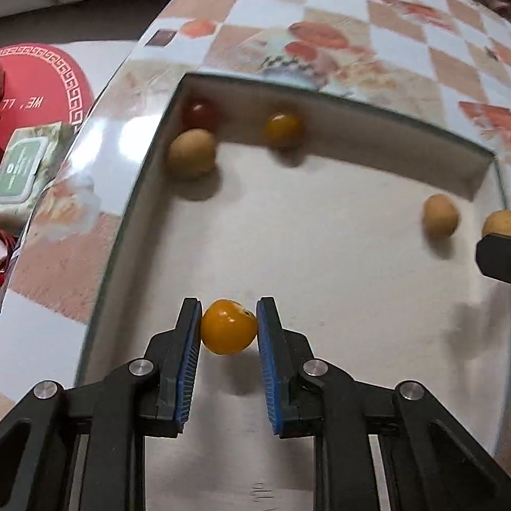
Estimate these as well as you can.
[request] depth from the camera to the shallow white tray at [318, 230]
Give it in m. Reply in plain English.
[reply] Somewhere near 0.164 m.
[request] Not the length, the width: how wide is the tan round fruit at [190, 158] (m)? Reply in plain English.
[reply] Looks like 0.026 m.
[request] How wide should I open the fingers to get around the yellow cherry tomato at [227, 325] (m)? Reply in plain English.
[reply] My estimate is 0.020 m.
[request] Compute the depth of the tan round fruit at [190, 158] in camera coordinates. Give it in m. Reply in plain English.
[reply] 0.159 m from the camera.
